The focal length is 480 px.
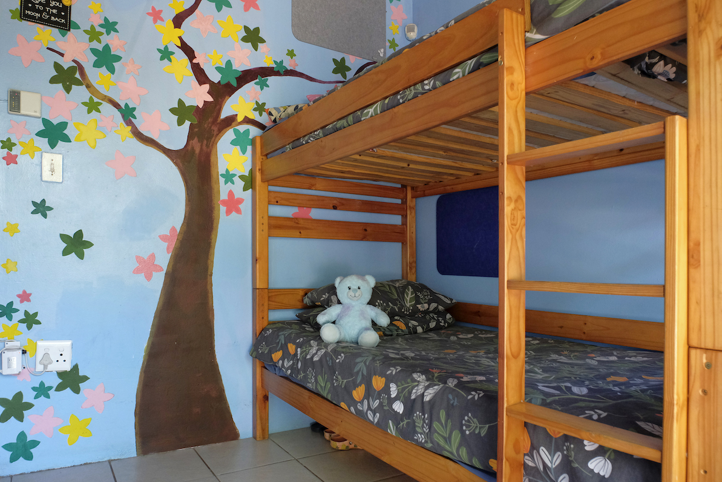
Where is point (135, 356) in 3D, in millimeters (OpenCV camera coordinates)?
(-1041, 533, 2240)

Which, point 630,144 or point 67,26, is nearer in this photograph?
point 630,144

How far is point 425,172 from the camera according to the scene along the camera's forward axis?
2.56 meters

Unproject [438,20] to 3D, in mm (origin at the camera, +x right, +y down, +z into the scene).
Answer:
(497, -1410, 3107)

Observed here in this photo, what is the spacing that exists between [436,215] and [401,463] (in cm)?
175

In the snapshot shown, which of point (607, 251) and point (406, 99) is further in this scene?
point (607, 251)

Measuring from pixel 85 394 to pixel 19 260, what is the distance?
64 cm

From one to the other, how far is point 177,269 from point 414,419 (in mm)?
1474

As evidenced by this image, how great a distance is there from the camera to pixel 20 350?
2.00m

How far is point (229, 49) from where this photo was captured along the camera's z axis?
2.52 m

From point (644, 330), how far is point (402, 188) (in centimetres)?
160

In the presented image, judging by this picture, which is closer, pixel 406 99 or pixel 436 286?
pixel 406 99

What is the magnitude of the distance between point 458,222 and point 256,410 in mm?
1505

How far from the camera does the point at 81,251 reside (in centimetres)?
215

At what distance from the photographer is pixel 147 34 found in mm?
2303

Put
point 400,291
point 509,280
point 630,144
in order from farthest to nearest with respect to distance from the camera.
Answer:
point 400,291, point 509,280, point 630,144

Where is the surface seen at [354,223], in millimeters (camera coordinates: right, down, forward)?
(-39, -102, 2854)

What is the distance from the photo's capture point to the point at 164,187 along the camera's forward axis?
7.64 feet

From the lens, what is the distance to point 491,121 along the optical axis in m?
1.56

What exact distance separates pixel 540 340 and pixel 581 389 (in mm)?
911

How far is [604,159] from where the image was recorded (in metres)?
2.05

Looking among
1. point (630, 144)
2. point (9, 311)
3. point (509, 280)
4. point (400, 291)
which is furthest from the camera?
point (400, 291)

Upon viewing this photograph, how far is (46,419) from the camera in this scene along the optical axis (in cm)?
206
